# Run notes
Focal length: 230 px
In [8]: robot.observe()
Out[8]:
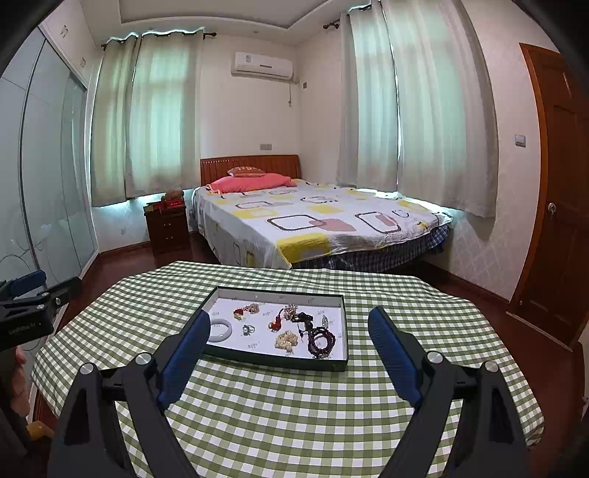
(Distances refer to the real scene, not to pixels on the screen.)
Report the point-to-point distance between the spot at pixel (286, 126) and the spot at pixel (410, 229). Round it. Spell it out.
two hundred thirty-six centimetres
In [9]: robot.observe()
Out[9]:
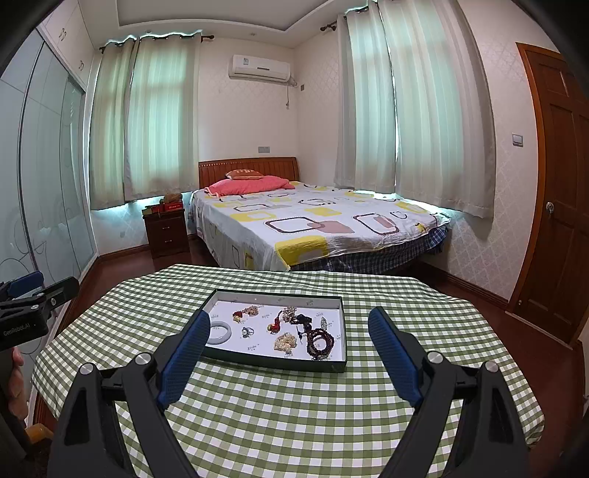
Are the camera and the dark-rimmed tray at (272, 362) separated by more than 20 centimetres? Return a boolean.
true
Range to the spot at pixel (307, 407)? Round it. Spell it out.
twenty-nine centimetres
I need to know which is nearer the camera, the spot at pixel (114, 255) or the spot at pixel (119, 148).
the spot at pixel (119, 148)
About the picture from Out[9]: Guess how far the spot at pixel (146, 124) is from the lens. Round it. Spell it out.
one hundred seventy-seven centimetres
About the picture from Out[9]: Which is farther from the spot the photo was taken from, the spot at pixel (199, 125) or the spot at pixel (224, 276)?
the spot at pixel (199, 125)
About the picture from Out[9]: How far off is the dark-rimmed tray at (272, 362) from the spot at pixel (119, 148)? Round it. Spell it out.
two hundred fifty-three centimetres
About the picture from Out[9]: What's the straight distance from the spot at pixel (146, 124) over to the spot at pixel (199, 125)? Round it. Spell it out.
sixty-four centimetres
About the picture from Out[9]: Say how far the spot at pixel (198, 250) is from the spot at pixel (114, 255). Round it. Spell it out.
one hundred ten centimetres
